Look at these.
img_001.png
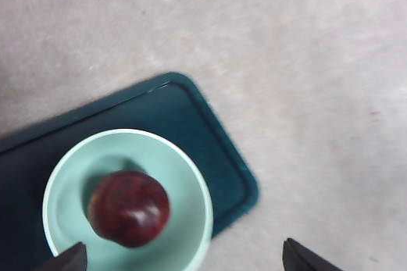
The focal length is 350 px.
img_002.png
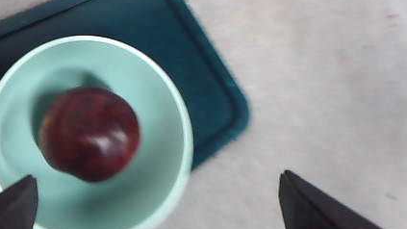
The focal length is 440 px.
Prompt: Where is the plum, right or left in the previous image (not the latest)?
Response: left

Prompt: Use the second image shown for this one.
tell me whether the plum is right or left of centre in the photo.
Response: left

